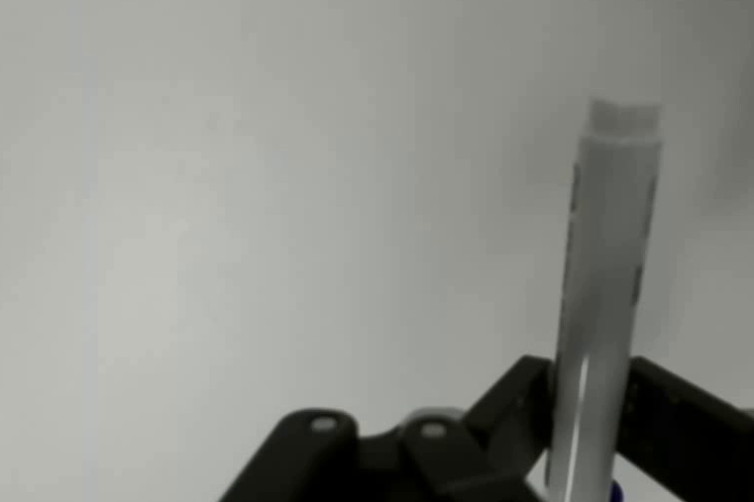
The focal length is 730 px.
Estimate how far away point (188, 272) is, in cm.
27.1
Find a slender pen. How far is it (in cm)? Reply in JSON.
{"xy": [604, 293], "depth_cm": 14.4}
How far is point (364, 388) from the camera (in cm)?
30.7
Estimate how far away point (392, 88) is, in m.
0.225
